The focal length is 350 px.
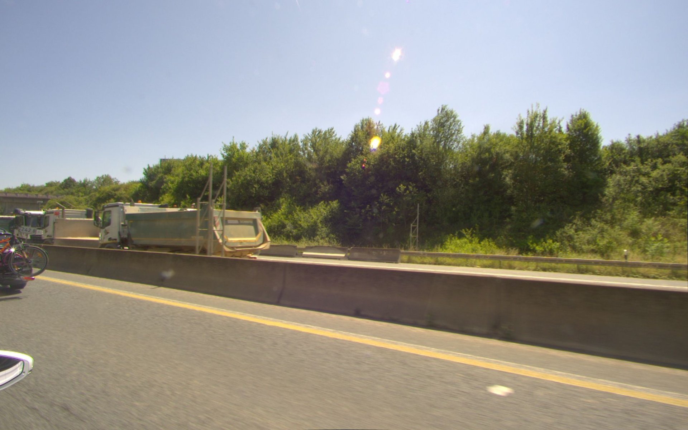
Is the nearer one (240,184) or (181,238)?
(181,238)

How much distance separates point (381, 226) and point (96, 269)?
2336cm

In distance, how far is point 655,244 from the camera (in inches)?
783

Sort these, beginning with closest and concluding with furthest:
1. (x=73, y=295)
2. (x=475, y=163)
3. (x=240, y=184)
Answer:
1. (x=73, y=295)
2. (x=475, y=163)
3. (x=240, y=184)

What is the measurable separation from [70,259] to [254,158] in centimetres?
4058

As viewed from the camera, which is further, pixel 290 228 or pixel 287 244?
pixel 290 228

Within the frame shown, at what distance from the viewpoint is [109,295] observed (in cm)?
764

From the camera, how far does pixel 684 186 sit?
24123 millimetres

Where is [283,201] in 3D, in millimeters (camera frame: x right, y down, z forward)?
(-7059, -2293, 40916)

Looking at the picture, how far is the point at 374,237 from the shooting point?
3249 cm

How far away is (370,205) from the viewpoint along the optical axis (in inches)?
1447

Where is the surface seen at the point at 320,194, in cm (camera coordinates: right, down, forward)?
(-260, -287, 3878)

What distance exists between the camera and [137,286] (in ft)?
28.3

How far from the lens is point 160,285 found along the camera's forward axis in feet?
29.2

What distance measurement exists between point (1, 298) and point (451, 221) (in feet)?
93.5

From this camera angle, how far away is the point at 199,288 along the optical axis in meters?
8.23

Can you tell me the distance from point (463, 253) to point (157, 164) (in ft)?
196

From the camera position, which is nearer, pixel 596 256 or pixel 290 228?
pixel 596 256

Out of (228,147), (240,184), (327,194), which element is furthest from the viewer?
(228,147)

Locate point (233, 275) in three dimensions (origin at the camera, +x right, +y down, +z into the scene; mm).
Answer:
(-2486, 1156, 7875)

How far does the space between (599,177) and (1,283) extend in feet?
117

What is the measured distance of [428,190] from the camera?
34466 millimetres

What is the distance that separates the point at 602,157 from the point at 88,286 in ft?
111
